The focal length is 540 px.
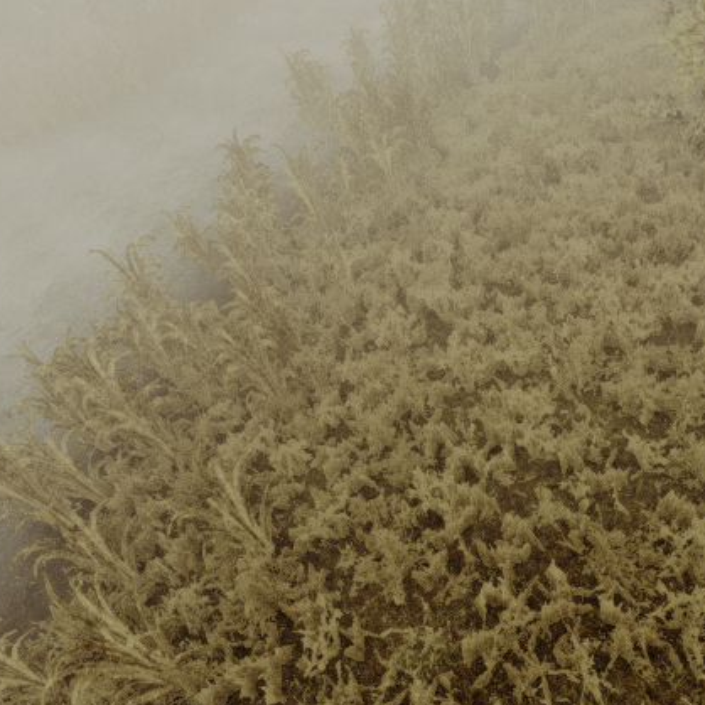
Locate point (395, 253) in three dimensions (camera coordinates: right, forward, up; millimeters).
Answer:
(618, 7633, 1443)

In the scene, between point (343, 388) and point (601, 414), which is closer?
point (601, 414)

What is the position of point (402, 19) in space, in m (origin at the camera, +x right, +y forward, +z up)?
(1.11, 11.37, 7.40)

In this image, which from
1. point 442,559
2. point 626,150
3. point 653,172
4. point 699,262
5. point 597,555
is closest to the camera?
point 597,555

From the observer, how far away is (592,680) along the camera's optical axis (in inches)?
162

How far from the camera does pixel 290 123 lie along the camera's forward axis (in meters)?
13.4

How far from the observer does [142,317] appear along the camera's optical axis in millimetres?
7098

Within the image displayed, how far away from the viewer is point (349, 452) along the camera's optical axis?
254 inches

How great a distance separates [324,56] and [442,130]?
839 cm

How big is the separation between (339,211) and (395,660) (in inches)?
258

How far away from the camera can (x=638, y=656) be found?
13.6 ft

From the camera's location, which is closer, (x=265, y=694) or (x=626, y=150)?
(x=265, y=694)

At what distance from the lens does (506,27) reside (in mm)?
13160

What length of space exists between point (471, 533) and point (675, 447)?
2050 millimetres

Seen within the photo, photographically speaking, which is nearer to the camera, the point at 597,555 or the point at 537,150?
the point at 597,555

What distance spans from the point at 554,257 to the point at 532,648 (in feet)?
15.1

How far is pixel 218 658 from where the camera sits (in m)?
5.42

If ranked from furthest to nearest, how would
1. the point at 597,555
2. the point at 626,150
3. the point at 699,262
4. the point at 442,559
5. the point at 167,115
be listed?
the point at 167,115 → the point at 626,150 → the point at 699,262 → the point at 442,559 → the point at 597,555

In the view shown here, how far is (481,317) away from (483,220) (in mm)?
2299

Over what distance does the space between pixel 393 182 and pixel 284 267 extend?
2.35 m

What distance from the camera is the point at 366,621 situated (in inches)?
205

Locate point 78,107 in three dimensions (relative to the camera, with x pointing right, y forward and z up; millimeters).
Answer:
(-10768, 20491, 9713)

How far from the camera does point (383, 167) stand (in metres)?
8.80
